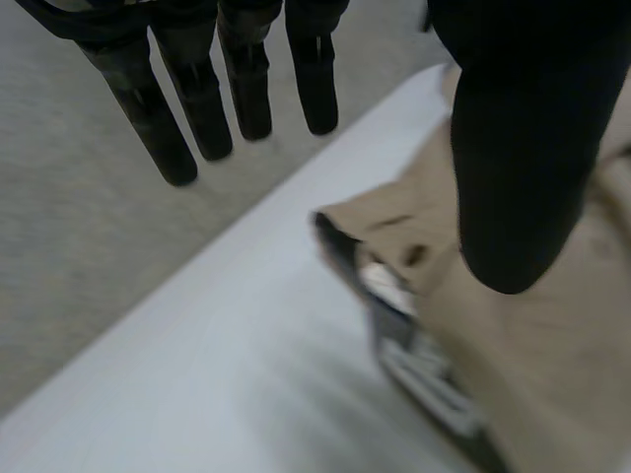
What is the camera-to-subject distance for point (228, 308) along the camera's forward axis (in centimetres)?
52.5

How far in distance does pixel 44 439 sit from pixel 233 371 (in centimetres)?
25.5

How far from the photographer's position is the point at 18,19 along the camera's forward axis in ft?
1.786

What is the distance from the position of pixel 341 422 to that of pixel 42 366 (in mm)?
527

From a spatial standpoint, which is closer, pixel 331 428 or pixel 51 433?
pixel 331 428

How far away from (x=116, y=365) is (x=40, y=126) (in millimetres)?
370

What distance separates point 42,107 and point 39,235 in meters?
0.190

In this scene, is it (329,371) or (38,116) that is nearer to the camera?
(329,371)

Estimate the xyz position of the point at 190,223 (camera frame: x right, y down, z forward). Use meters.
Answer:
(-0.229, -0.030, 0.705)

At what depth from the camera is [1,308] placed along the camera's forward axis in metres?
0.568

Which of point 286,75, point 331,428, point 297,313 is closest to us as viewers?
point 331,428

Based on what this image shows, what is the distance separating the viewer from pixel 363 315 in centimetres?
42.0

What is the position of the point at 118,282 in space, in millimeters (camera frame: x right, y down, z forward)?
(-334, 72, 651)

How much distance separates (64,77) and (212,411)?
536mm

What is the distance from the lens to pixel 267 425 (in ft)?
1.175

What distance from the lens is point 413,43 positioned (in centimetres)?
94.4

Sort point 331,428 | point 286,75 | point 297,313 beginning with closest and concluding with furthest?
point 331,428, point 297,313, point 286,75

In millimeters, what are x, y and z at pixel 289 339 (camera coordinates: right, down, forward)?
(-30, 112, 433)

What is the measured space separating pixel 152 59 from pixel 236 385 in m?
0.546

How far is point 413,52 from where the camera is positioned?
3.111 ft

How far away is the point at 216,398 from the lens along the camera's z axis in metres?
0.404

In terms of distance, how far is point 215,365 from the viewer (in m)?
0.446

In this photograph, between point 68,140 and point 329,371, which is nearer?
point 329,371
